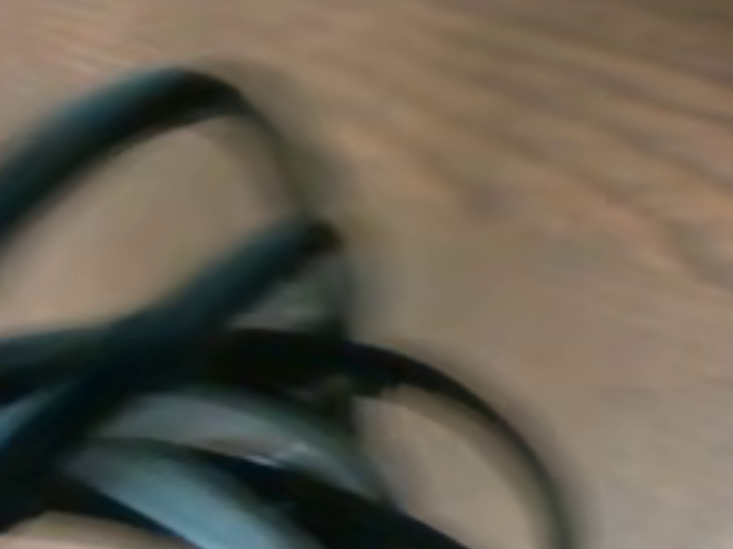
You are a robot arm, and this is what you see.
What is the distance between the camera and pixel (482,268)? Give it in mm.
303
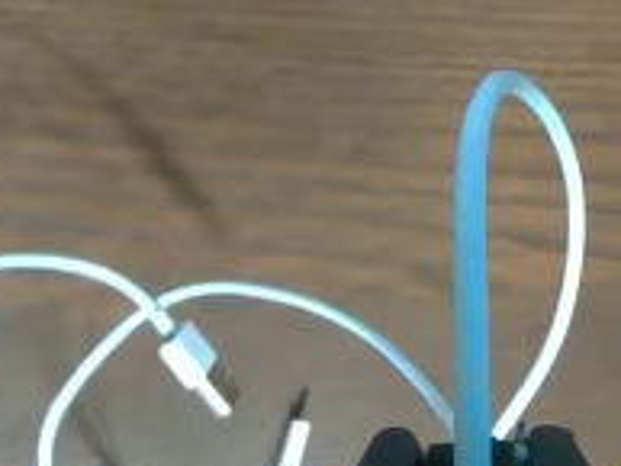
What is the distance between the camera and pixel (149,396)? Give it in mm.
385
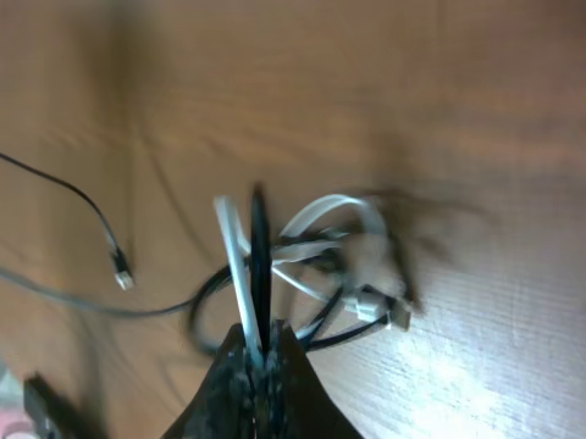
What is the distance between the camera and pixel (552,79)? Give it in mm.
199
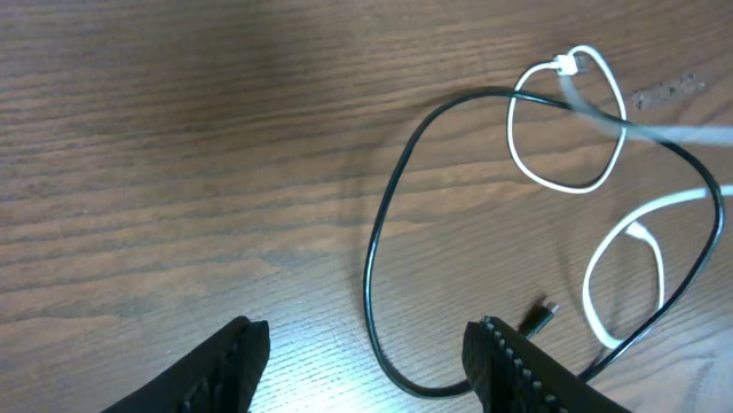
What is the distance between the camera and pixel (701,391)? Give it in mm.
304
